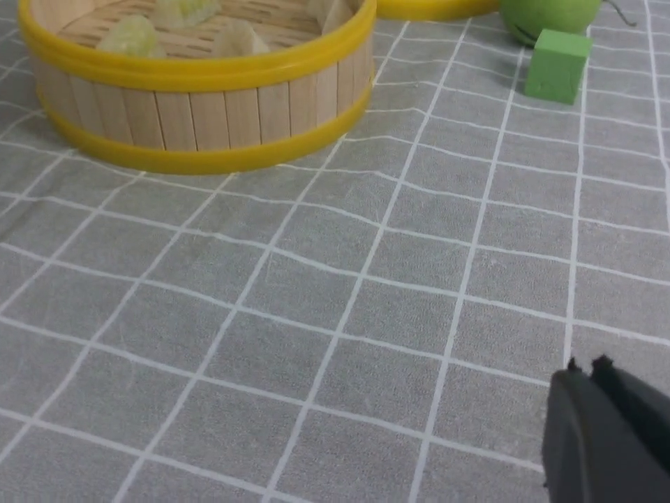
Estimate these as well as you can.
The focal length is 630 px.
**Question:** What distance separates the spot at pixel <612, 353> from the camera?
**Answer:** around 27.2 centimeters

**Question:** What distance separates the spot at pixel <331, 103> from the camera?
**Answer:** around 38.0 centimeters

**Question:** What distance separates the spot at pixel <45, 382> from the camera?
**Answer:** around 25.5 centimeters

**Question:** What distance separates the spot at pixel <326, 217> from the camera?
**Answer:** around 33.8 centimeters

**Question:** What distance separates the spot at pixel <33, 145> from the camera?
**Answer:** around 38.3 centimeters

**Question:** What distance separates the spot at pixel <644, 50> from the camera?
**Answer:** around 50.1 centimeters

